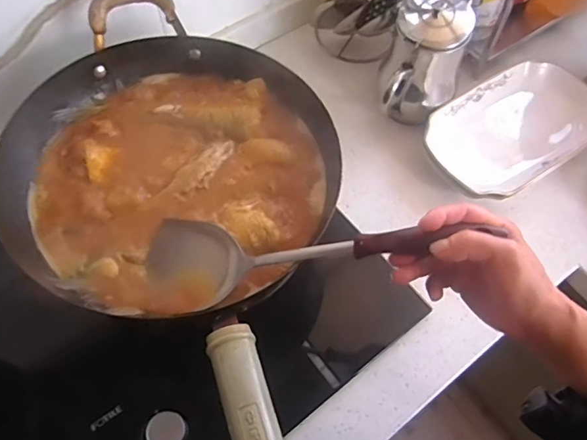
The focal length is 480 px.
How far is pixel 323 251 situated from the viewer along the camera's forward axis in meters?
0.432

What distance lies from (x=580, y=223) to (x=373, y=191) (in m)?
0.291

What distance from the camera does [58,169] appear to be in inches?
20.83

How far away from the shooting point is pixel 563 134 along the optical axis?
0.695 metres

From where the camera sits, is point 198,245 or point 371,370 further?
point 371,370

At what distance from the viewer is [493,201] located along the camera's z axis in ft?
2.095

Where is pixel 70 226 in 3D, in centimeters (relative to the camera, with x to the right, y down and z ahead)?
(-22.6, 0.7, 50.0)

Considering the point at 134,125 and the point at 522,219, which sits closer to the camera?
the point at 134,125

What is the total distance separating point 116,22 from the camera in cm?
62.6

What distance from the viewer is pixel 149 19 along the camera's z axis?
641mm

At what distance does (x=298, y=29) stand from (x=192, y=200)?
429 millimetres

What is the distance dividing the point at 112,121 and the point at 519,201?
53.6 centimetres

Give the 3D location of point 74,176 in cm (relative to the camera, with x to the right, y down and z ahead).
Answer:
(-23.1, -4.5, 52.6)

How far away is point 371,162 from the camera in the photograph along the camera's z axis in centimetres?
69.8

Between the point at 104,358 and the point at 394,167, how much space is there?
50.7 cm

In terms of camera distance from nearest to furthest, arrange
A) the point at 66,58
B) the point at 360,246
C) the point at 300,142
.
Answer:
1. the point at 360,246
2. the point at 300,142
3. the point at 66,58

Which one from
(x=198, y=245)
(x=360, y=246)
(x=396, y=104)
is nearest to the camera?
(x=360, y=246)

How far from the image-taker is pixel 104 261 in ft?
1.587

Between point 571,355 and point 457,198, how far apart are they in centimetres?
31.9

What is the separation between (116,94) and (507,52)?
0.613m

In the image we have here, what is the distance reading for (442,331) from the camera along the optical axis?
0.574 m

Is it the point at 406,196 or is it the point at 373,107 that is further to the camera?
the point at 373,107

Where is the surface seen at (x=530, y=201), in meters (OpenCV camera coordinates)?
(0.333, -0.025, 0.659)
